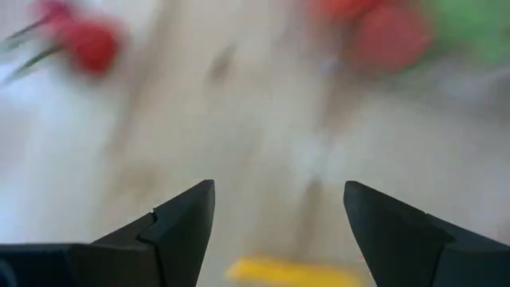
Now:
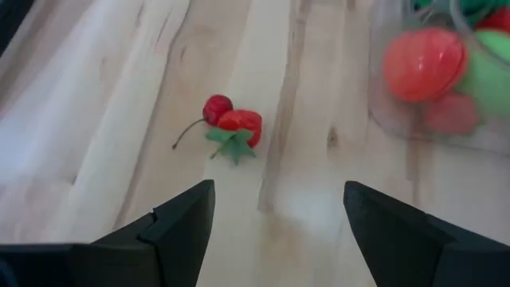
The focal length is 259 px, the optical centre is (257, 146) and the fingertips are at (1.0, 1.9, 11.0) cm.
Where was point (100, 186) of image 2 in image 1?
out of view
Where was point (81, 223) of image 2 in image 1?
out of view
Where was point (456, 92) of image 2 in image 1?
[397, 2]
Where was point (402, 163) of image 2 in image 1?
[316, 102]
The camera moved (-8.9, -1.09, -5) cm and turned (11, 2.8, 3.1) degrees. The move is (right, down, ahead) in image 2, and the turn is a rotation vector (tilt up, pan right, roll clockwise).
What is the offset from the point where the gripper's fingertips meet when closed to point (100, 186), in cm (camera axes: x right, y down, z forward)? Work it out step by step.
Same point in image 1: out of view, so can't triangulate
Depth ≈ 18.4 cm
Right of the camera ≈ -11.3 cm
Down from the camera ≈ 2.9 cm
From the fingertips = (right, down, depth) - fingertips = (-11.3, 2.9, 18.4) - (1.0, 1.9, 11.0) = (-12.3, 1.0, 7.4) cm
Between the fingers? no
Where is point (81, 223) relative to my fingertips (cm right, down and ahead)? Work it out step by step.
Same point in image 1: out of view, so can't triangulate
Depth ≈ 17.6 cm
Right of the camera ≈ -12.1 cm
Down from the camera ≈ 5.3 cm
From the fingertips = (right, down, depth) - fingertips = (-12.1, 5.3, 17.6) - (1.0, 1.9, 11.0) = (-13.1, 3.4, 6.6) cm
Between the fingers? no
